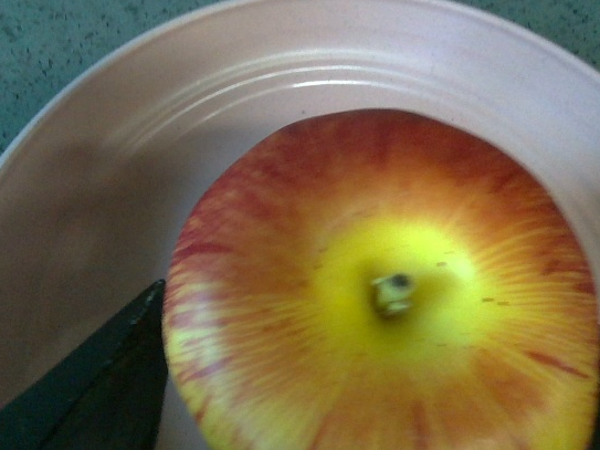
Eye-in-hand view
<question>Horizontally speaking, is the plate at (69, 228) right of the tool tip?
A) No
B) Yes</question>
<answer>A</answer>
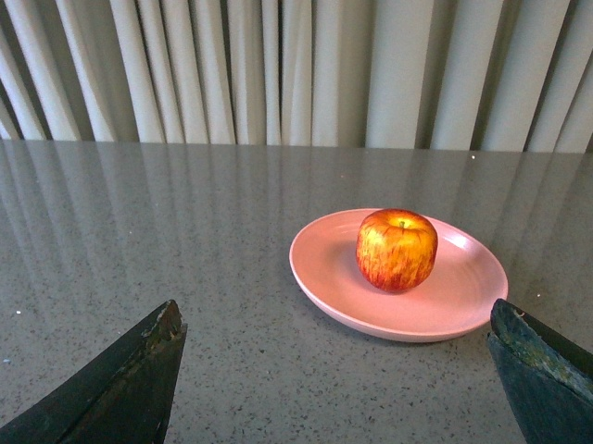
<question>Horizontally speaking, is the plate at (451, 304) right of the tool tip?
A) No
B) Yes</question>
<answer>B</answer>
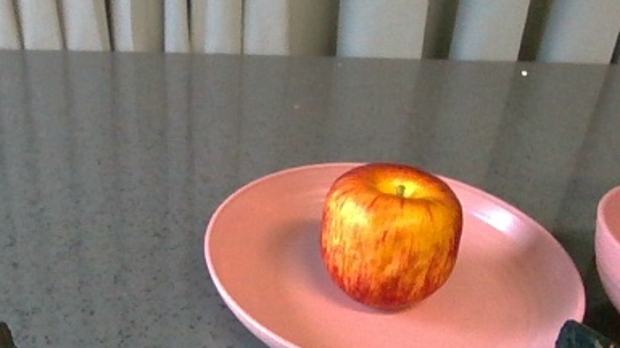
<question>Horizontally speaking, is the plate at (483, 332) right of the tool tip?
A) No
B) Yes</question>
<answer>B</answer>
